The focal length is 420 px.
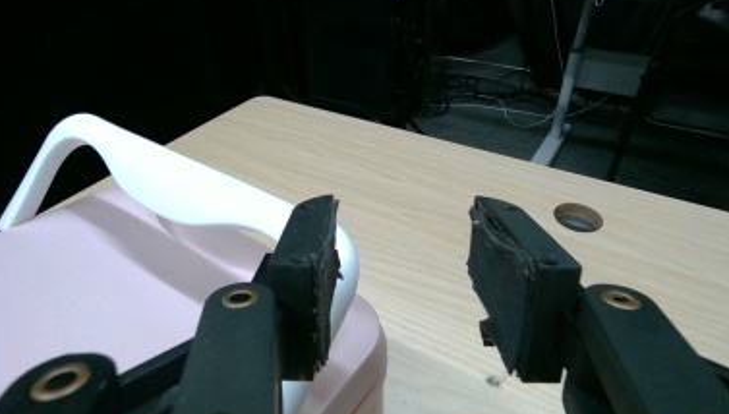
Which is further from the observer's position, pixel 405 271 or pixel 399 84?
pixel 399 84

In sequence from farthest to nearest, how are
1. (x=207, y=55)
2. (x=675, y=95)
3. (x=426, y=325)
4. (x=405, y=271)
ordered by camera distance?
1. (x=207, y=55)
2. (x=675, y=95)
3. (x=405, y=271)
4. (x=426, y=325)

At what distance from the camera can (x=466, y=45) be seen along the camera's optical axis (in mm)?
2064

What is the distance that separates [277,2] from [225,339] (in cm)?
170.4

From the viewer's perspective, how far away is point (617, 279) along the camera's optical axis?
1.248 ft

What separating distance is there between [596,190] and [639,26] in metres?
1.298

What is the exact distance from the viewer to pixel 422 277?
0.394 meters

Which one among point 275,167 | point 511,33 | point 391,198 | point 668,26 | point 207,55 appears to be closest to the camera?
point 391,198

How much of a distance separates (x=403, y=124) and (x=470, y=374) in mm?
1565

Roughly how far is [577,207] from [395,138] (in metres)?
0.254

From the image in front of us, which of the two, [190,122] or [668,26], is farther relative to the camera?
[190,122]

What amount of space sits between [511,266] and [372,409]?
13.8 cm

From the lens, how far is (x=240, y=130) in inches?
24.98

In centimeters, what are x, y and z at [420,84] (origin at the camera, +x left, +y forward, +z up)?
(-23.9, 178.7, 52.4)

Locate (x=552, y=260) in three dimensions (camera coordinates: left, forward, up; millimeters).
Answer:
(-33, 73, -9)

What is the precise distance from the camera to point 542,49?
182.6 cm

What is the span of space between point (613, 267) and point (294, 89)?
62.73 inches

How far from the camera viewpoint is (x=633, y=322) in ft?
0.201

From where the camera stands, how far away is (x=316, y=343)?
80 millimetres

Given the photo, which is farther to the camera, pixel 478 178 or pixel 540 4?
pixel 540 4

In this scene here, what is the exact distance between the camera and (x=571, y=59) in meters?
1.455

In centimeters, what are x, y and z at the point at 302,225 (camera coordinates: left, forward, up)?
(1.3, 9.0, -0.4)

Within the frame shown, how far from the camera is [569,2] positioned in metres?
1.486
